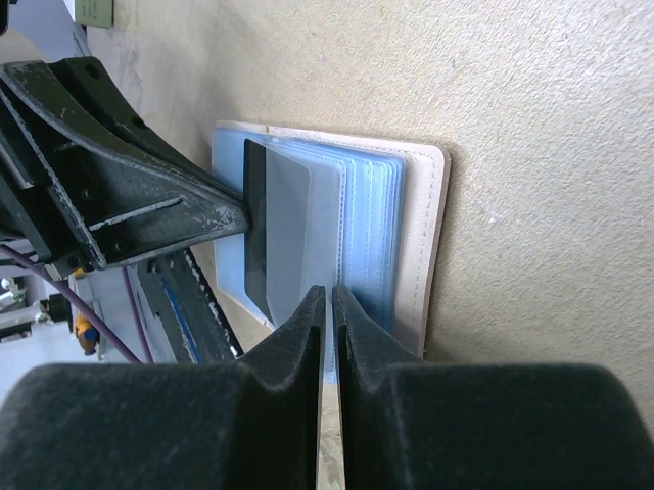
Input: What's the range from the camera to the surface at [281, 212] in mm?
Output: 171 mm.
Input: Please compute the straight-line distance between the surface at [290, 370] and the surface at [528, 462]. In mm, please.
Output: 49 mm.
Input: What's the length of the vector from the surface at [1, 238] to the surface at [227, 48] in mm?
Output: 163 mm.
Input: Can you tell if the surface at [528, 462] is closer to the camera than the surface at [263, 353]? Return a boolean.
Output: True
Input: For the log: distance between the surface at [281, 212] and the surface at [249, 343] in mm?
Output: 113 mm.
Input: The surface at [290, 370] or the surface at [227, 48], which one's closer?
Output: The surface at [290, 370].
Input: Quick one: depth of the surface at [1, 238] in mm?
Output: 219 mm.
